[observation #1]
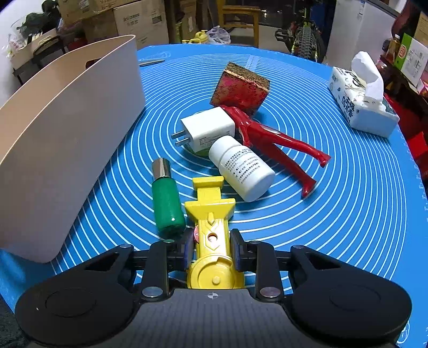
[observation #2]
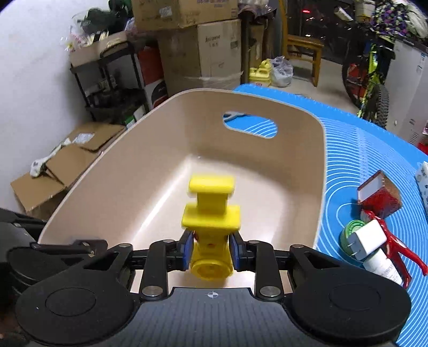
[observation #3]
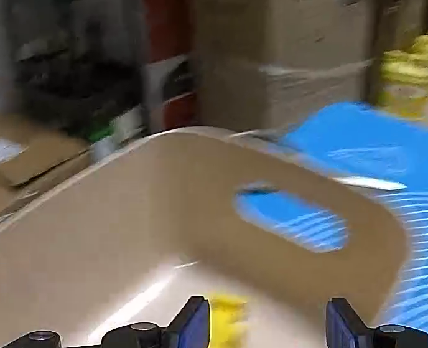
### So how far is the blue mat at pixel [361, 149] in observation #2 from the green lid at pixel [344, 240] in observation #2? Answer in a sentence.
Taking depth into account, the blue mat at pixel [361, 149] in observation #2 and the green lid at pixel [344, 240] in observation #2 are 9.6 inches apart.

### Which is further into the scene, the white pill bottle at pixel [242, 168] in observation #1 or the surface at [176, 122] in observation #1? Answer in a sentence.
Checking the white pill bottle at pixel [242, 168] in observation #1 against the surface at [176, 122] in observation #1, the farther from the camera turns out to be the surface at [176, 122] in observation #1.

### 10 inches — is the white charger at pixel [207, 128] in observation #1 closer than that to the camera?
yes

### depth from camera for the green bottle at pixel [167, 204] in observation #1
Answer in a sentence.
The z-distance from the camera to the green bottle at pixel [167, 204] in observation #1 is 6.5 inches.

